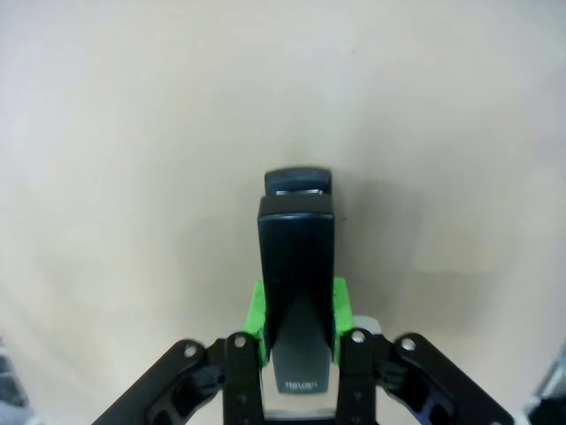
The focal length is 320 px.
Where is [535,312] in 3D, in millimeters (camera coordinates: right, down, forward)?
(176, 66, 167)

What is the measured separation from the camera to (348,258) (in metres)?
0.178

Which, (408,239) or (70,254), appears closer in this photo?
(408,239)

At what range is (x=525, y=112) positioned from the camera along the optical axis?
0.455 feet

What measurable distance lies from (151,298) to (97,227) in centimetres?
6.4

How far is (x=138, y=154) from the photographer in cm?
18.2

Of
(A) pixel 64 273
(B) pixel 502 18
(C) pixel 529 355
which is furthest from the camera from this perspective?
(A) pixel 64 273

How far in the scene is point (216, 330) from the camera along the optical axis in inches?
8.15

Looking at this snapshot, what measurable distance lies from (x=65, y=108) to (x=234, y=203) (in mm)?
146

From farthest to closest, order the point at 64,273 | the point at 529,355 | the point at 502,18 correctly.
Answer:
the point at 64,273, the point at 529,355, the point at 502,18

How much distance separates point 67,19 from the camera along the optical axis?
0.164 metres

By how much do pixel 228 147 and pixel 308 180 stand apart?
6.3 cm

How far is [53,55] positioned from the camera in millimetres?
173

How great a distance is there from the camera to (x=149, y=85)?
16.9 cm

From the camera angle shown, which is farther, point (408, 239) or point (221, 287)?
point (221, 287)

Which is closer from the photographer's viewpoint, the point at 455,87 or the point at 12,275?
the point at 455,87

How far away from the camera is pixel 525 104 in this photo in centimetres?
13.7

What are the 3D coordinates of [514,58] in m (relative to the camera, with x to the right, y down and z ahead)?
(0.131, -0.090, 0.132)

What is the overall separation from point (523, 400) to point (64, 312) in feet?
1.370

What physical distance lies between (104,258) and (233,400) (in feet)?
0.569

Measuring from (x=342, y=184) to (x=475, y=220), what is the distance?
8.1 cm

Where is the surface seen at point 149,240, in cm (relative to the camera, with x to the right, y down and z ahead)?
(-8.8, 1.5, 19.7)

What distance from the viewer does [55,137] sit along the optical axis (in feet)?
0.624
